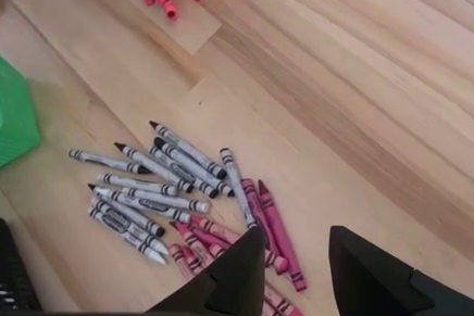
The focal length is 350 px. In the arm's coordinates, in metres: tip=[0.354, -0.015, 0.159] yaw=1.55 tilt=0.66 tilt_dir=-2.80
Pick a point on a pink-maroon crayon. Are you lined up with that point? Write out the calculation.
Pink-maroon crayon: at (277, 228)
Going straight down, the gripper lands at: (340, 256)
Offset right in the picture ≈ -0.046 m
Offset up in the picture ≈ 0.021 m
Picture right, in the arm's axes = (cos(yaw), sin(yaw)) = (cos(1.55), sin(1.55)) = (0.021, 1.000)
Picture up, in the arm's axes = (-sin(yaw), cos(yaw)) = (-1.000, 0.021)
Move = offset right * picture right + offset up * picture up = -0.046 * (0.021, 1.000) + 0.021 * (-1.000, 0.021) = (-0.022, -0.046) m
Goal = tip + move = (0.354, -0.015) + (-0.022, -0.046) = (0.332, -0.061) m
Length of the move = sqrt((-0.022)^2 + (-0.046)^2) = 0.051 m
Lined up (within 0.02 m)? 0.051 >= 0.02, so no
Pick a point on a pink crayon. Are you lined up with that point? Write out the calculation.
Pink crayon: at (190, 240)
Going straight down, the gripper lands at: (340, 256)
Offset right in the picture ≈ -0.114 m
Offset up in the picture ≈ 0.013 m
Picture right, in the arm's axes = (cos(yaw), sin(yaw)) = (cos(1.55), sin(1.55)) = (0.021, 1.000)
Picture up, in the arm's axes = (-sin(yaw), cos(yaw)) = (-1.000, 0.021)
Move = offset right * picture right + offset up * picture up = -0.114 * (0.021, 1.000) + 0.013 * (-1.000, 0.021) = (-0.015, -0.114) m
Goal = tip + move = (0.354, -0.015) + (-0.015, -0.114) = (0.339, -0.129) m
Length of the move = sqrt((-0.015)^2 + (-0.114)^2) = 0.115 m
Lined up (within 0.02 m)? 0.115 >= 0.02, so no
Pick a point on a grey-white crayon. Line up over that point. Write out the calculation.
Grey-white crayon: at (123, 181)
Going straight down, the gripper lands at: (340, 256)
Offset right in the picture ≈ -0.186 m
Offset up in the picture ≈ 0.065 m
Picture right, in the arm's axes = (cos(yaw), sin(yaw)) = (cos(1.55), sin(1.55)) = (0.021, 1.000)
Picture up, in the arm's axes = (-sin(yaw), cos(yaw)) = (-1.000, 0.021)
Move = offset right * picture right + offset up * picture up = -0.186 * (0.021, 1.000) + 0.065 * (-1.000, 0.021) = (-0.069, -0.185) m
Goal = tip + move = (0.354, -0.015) + (-0.069, -0.185) = (0.285, -0.200) m
Length of the move = sqrt((-0.069)^2 + (-0.185)^2) = 0.197 m
Already lined up (within 0.02 m)? 0.197 >= 0.02, so no
